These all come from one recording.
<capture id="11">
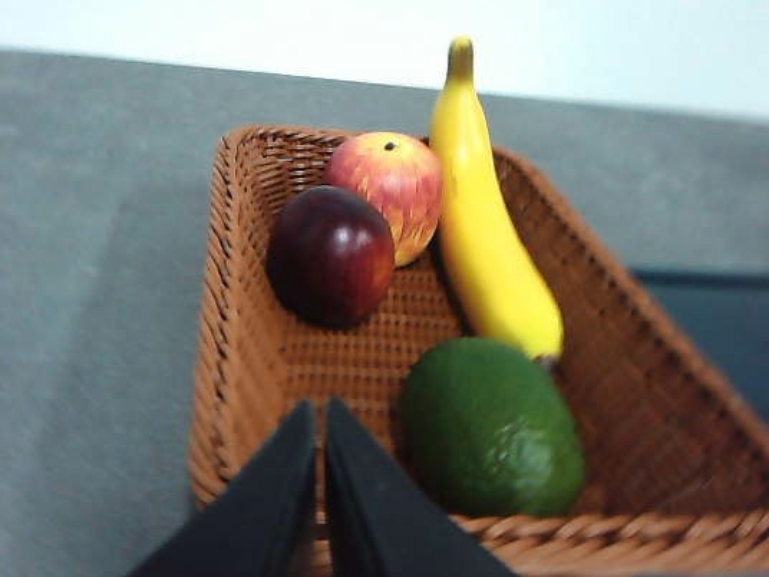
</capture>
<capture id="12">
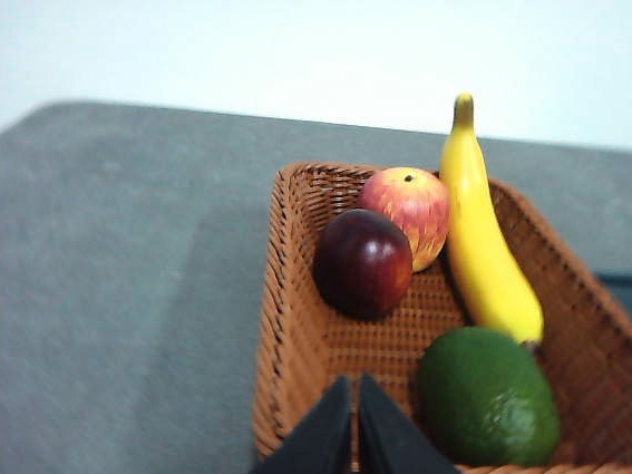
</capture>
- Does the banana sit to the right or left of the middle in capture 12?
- Right
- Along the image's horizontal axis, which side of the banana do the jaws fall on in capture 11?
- Left
